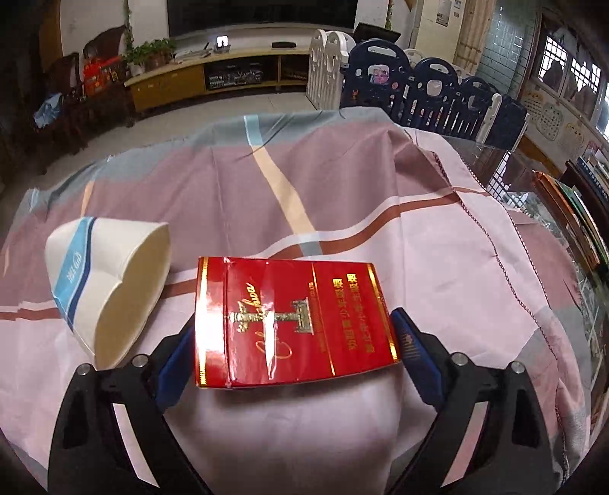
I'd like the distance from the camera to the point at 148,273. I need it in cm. That's 10.5 centimeters.
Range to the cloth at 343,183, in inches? Close to 6.9 inches.
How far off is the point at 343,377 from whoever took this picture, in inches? About 3.8 inches from the camera.
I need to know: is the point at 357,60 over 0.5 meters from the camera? Yes
